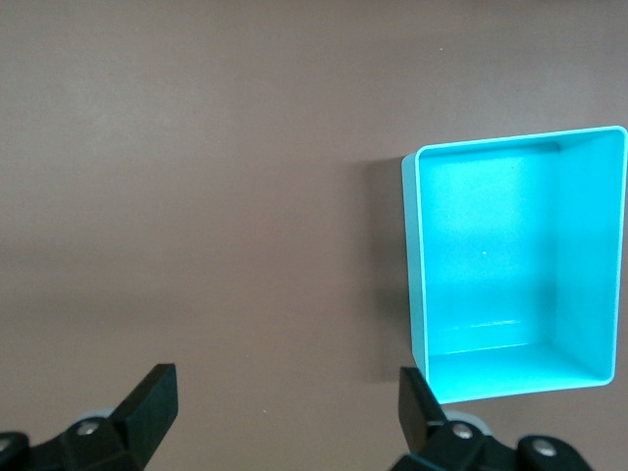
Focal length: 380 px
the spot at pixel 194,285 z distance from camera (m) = 0.54
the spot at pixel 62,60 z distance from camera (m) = 0.48
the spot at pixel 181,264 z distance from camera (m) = 0.53
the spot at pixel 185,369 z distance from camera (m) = 0.56
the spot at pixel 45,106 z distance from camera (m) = 0.49
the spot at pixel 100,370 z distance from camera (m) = 0.56
